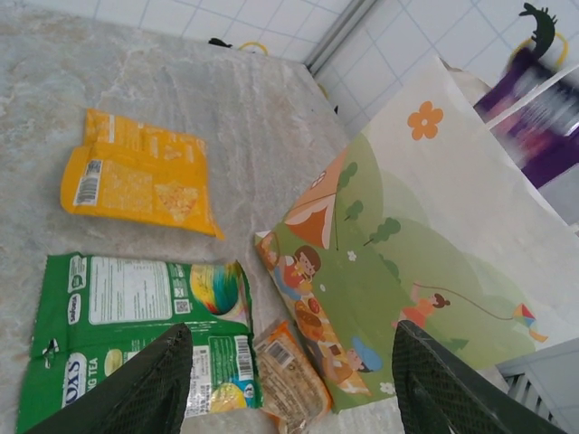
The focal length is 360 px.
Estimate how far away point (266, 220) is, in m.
0.439
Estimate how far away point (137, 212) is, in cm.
31.3
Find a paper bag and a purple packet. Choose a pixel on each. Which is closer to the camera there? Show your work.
Paper bag: pixel (422, 228), depth: about 24.2 cm
Purple packet: pixel (541, 131), depth: about 21.0 cm
Compare the depths: 21.0 < 24.2
Closer to the camera: purple packet
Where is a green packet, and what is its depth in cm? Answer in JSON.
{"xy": [105, 306], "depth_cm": 26.0}
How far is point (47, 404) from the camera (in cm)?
22.0
